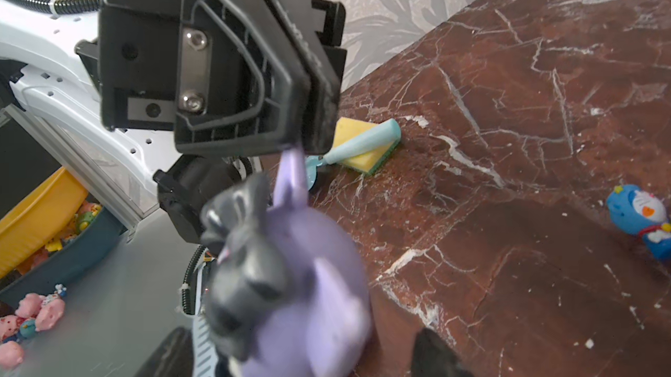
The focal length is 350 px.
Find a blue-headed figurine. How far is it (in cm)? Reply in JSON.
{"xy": [636, 209], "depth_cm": 23.6}
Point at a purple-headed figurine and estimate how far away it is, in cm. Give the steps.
Position in the image: (270, 351)
Endpoints: (203, 308), (366, 277)
Span in the image = √((366 - 203)² + (308 - 277)²) = 166 px
True span ≈ 3.0 cm
Distance from the camera = focal length × true span / span in the image = 350 × 3.0 / 166 = 6.3 cm
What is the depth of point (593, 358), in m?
0.214
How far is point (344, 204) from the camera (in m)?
0.440
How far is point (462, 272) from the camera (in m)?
0.297
